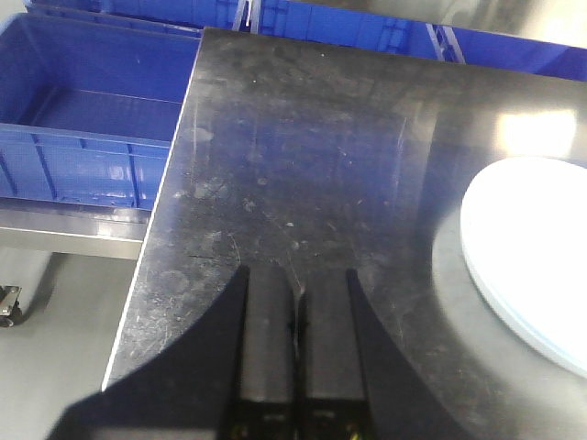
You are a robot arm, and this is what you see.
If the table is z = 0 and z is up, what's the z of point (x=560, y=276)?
It's 2.8cm up.

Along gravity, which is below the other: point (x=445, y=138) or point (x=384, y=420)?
It's point (x=445, y=138).

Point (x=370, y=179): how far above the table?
It's 0.0cm up.

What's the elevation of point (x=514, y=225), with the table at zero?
Its height is 3.1cm.

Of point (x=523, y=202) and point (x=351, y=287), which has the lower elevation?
It's point (x=523, y=202).

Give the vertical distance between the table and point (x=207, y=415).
It's 17.7cm up.

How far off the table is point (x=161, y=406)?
Its height is 17.5cm.

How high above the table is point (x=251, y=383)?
It's 16.4cm up.

